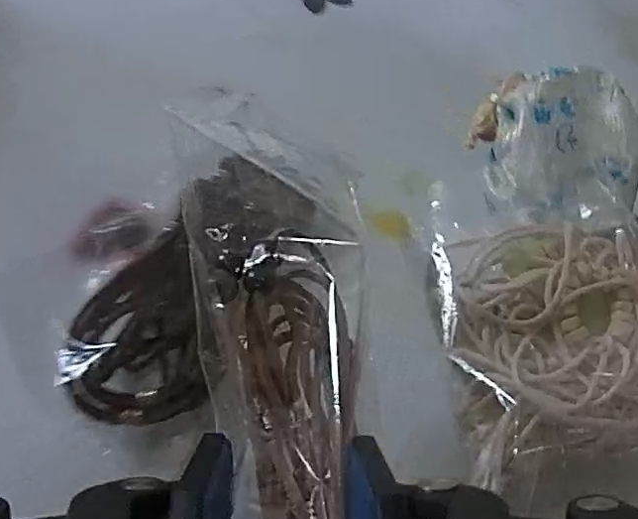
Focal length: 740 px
The camera sees the spot at (415, 397) at a depth of 23.5 centimeters.
Seen from the camera, of the spot at (61, 129) and the spot at (141, 404) the further one is the spot at (61, 129).
Judging by eye, the spot at (534, 336) is 21.7 centimeters from the camera.
The spot at (393, 209) sits 28.8 centimeters from the camera.
The spot at (124, 321) appears at a camera distance of 21.0 centimeters.
Going straight from the spot at (534, 336) to the spot at (572, 43) covers 26.1 centimeters.
Judging by eye, the spot at (572, 43) is 41.1 centimeters from the camera.
